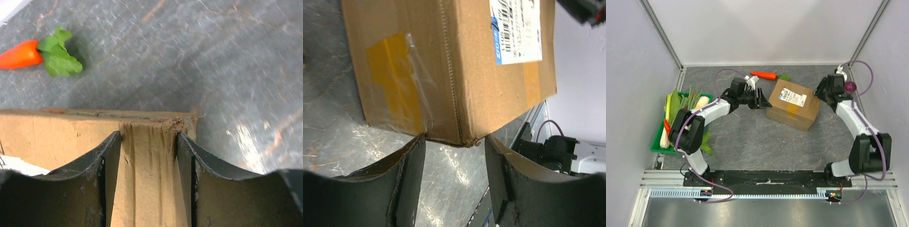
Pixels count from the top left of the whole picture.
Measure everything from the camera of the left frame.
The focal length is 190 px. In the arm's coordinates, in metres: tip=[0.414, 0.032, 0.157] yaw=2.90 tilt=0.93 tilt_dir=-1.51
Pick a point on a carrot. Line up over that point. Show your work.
Carrot: at (19, 53)
Where the gripper would land: (147, 136)
Error right in the image ≈ -0.301 m
Error up in the image ≈ 0.135 m
Image right, in the arm's axes = (cos(yaw), sin(yaw)) = (cos(2.90), sin(2.90)) = (-0.971, 0.239)
Image up, in the arm's axes = (-sin(yaw), cos(yaw)) = (-0.239, -0.971)
Move = error right × image right + error up × image up = -0.301 × (-0.971, 0.239) + 0.135 × (-0.239, -0.971) = (0.260, -0.203) m
Goal = tip + move = (0.414, 0.032) + (0.260, -0.203) = (0.674, -0.171) m
Distance to move = √(0.260² + (-0.203)²) = 0.330 m
Lined up to begin with (within 0.02 m)? 0.330 ≥ 0.02, so no
